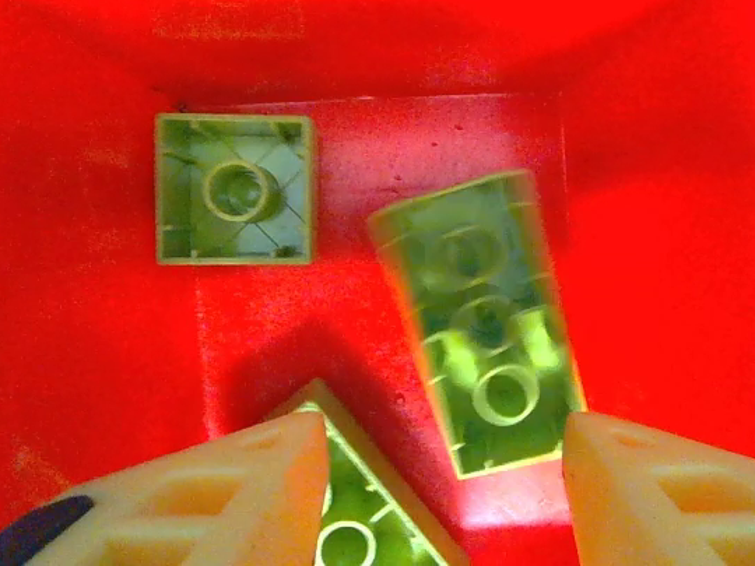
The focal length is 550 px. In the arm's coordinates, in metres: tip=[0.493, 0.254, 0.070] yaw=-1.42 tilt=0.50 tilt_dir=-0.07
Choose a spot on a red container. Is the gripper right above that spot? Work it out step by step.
Red container: at (520, 66)
Going straight down, the gripper lands at: (429, 397)
Error right in the picture ≈ 0.020 m
Error up in the picture ≈ 0.074 m
Picture right, in the arm's axes = (cos(yaw), sin(yaw)) = (cos(-1.42), sin(-1.42)) = (0.150, -0.989)
Picture up, in the arm's axes = (-sin(yaw), cos(yaw)) = (0.989, 0.150)
Move = error right × picture right + error up × picture up = 0.020 × (0.150, -0.989) + 0.074 × (0.989, 0.150) = (0.076, -0.009) m
Target = tip + move = (0.493, 0.254) + (0.076, -0.009) = (0.569, 0.245) m
Distance to move = √(0.076² + (-0.009)²) = 0.077 m
Lined up (within 0.02 m)? 0.077 ≥ 0.02, so no
